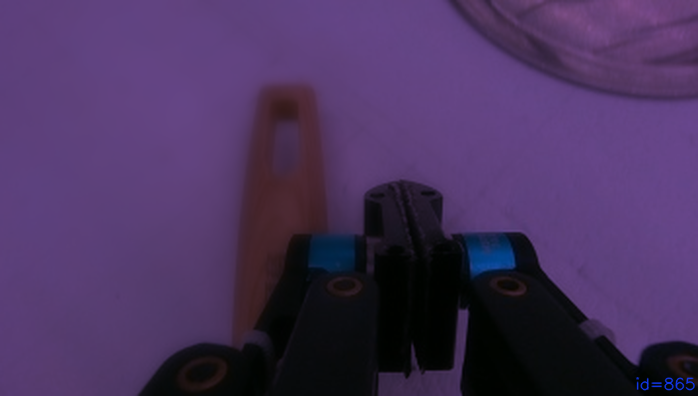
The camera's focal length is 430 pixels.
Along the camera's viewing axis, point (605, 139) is 5 in out.
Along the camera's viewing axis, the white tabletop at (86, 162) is 5 in out.
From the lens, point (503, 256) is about 3 in away.
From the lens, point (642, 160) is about 5 in away.
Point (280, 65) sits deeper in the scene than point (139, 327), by 1 in.
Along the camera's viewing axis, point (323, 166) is 5 in out.
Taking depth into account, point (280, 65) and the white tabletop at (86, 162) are 3 in apart.
